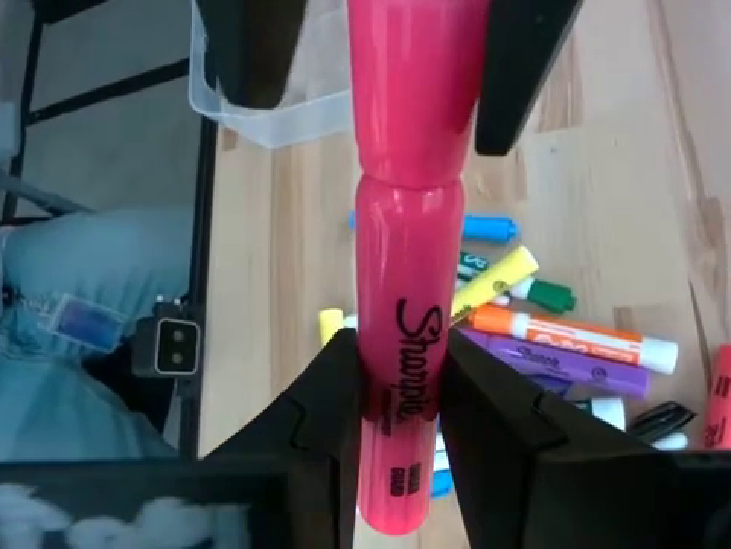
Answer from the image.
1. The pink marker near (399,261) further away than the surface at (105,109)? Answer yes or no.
no
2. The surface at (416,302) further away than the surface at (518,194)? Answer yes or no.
no
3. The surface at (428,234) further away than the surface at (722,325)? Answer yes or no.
no
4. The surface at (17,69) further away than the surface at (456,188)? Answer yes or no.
yes
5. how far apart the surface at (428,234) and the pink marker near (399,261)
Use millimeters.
approx. 6 millimeters
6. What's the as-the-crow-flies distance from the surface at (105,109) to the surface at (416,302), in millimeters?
approx. 2126 millimeters
